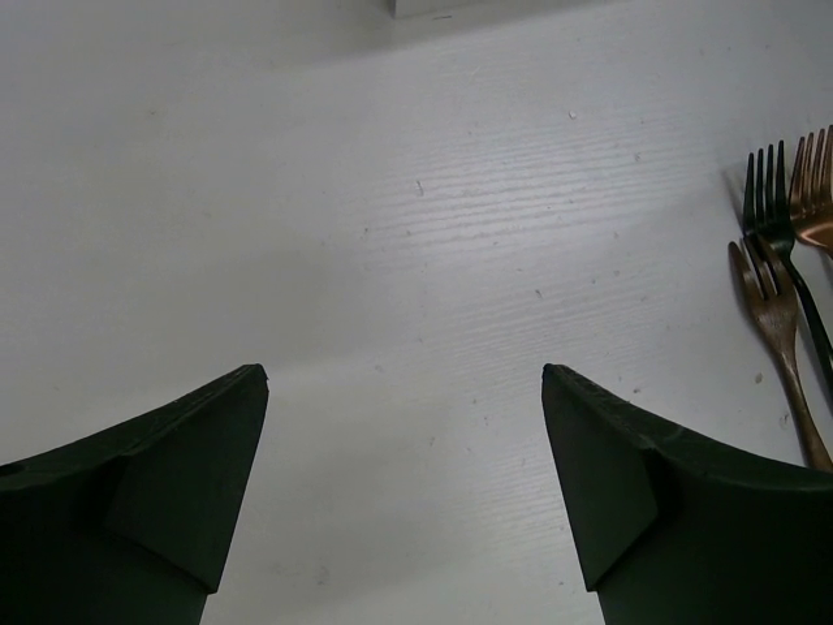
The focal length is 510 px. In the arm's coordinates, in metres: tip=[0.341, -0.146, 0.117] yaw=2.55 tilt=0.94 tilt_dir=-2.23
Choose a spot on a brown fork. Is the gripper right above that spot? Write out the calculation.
Brown fork: at (811, 198)
Going straight down, the gripper lands at: (389, 361)
Error right in the picture ≈ 0.227 m
Error up in the picture ≈ 0.085 m
Picture right, in the arm's axes = (cos(yaw), sin(yaw)) = (cos(2.55), sin(2.55)) = (-0.830, 0.558)
Picture up, in the arm's axes = (-sin(yaw), cos(yaw)) = (-0.558, -0.830)
Move = error right × picture right + error up × picture up = 0.227 × (-0.830, 0.558) + 0.085 × (-0.558, -0.830) = (-0.236, 0.056) m
Target = tip + move = (0.341, -0.146) + (-0.236, 0.056) = (0.105, -0.090) m
Length of the move = √((-0.236)² + 0.056²) = 0.243 m
Lined up (within 0.02 m)? 0.243 ≥ 0.02, so no
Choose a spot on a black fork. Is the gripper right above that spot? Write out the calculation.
Black fork: at (764, 198)
Going straight down, the gripper lands at: (389, 361)
Error right in the picture ≈ 0.200 m
Error up in the picture ≈ 0.084 m
Picture right, in the arm's axes = (cos(yaw), sin(yaw)) = (cos(2.55), sin(2.55)) = (-0.830, 0.558)
Picture up, in the arm's axes = (-sin(yaw), cos(yaw)) = (-0.558, -0.830)
Move = error right × picture right + error up × picture up = 0.200 × (-0.830, 0.558) + 0.084 × (-0.558, -0.830) = (-0.213, 0.042) m
Target = tip + move = (0.341, -0.146) + (-0.213, 0.042) = (0.128, -0.104) m
Length of the move = √((-0.213)² + 0.042²) = 0.217 m
Lined up (within 0.02 m)? 0.217 ≥ 0.02, so no
